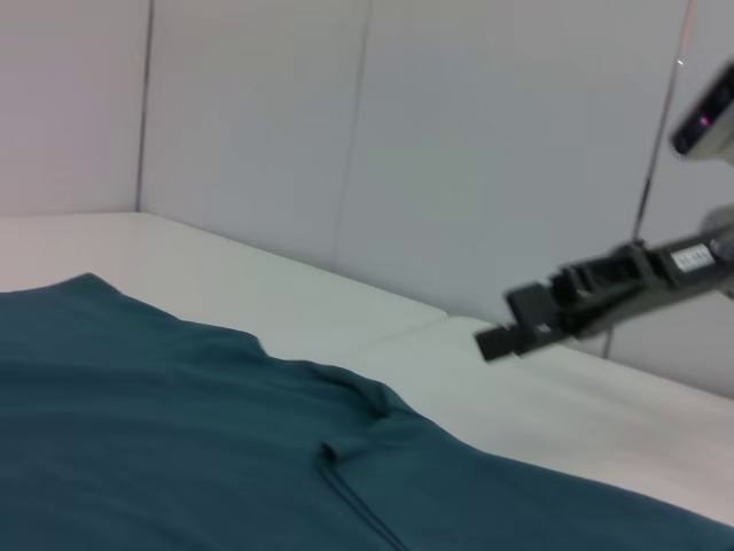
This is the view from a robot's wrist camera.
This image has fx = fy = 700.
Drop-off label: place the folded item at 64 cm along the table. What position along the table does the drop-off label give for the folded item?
The label gives a position of 64 cm along the table.
What's the distance to the pale panelled wall at pixel (343, 125) from the camera position? Report lengths in millimeters. Answer in a sentence.
The depth at the pale panelled wall at pixel (343, 125) is 971 mm.
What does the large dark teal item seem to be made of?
It seems to be made of soft fabric.
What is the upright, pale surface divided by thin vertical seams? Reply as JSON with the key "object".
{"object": "panelled wall"}
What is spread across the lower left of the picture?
A piece of dark teal cloth
The surface at (419, 333) vs the surface at (211, 215), which is nearer the lens? Answer in a sentence.
Between the surface at (419, 333) and the surface at (211, 215), the one more in the foreground is the surface at (419, 333).
